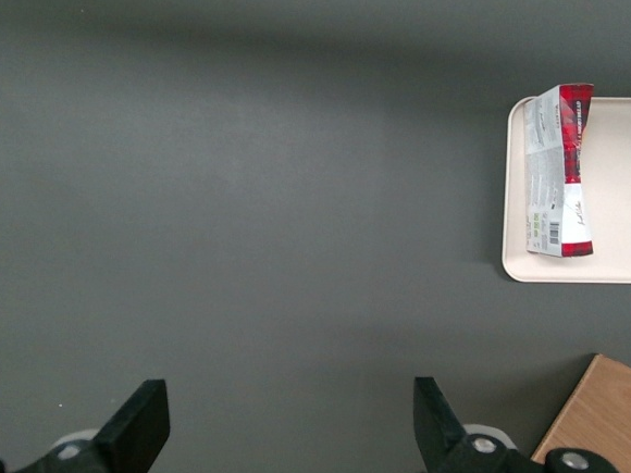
The picture puts point <415, 128> at a depth of 614 mm.
Relative to the camera, point <177, 425> sits at a depth of 652 mm.
The camera sees point <175, 47> at a depth of 617 mm.
